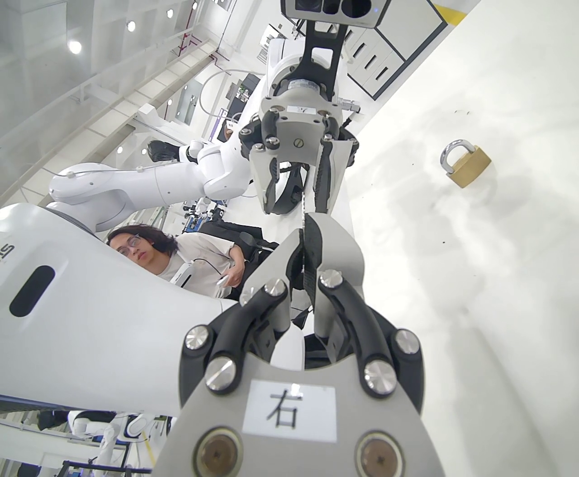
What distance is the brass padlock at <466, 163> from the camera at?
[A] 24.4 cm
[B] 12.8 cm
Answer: A
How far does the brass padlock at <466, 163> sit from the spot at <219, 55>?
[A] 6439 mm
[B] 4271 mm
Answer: A
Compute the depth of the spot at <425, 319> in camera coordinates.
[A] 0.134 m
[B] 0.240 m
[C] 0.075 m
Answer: B
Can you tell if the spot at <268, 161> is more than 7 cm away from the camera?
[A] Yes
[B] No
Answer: A
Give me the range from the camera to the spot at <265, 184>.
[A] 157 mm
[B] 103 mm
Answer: A
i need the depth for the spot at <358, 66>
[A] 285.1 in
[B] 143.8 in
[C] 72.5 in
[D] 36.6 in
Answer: C
